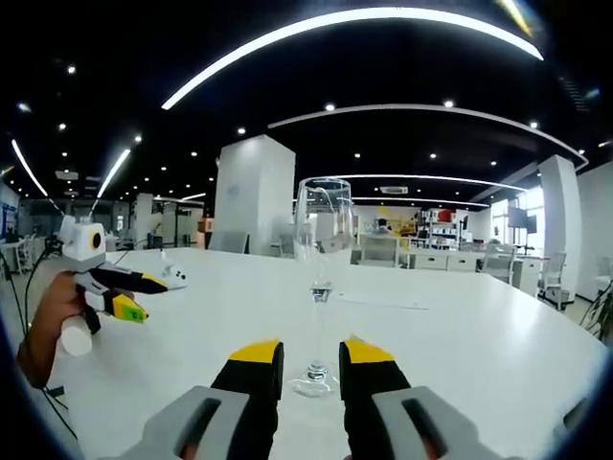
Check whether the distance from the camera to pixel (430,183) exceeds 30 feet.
nope
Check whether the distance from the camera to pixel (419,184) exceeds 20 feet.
nope
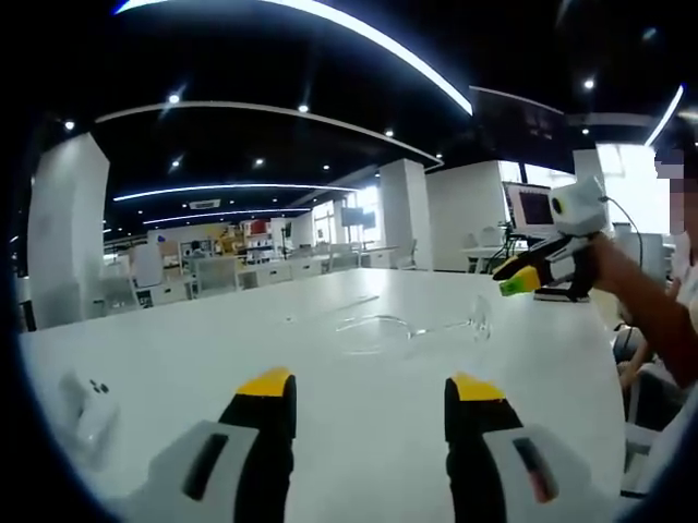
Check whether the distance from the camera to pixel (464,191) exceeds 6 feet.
yep
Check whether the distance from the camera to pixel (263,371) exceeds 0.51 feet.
yep
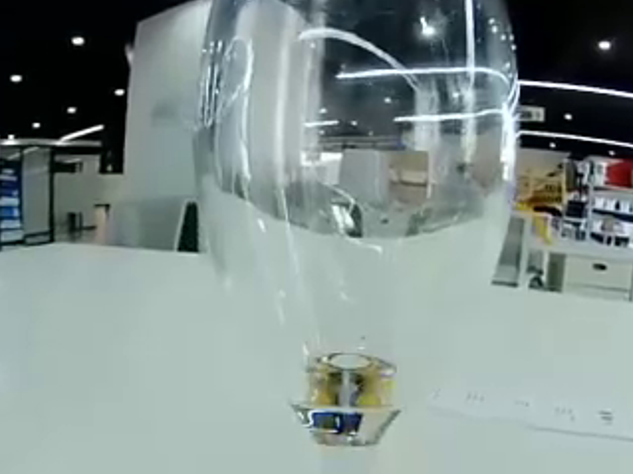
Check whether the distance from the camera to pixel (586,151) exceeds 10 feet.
yep
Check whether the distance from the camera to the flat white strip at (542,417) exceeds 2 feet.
nope
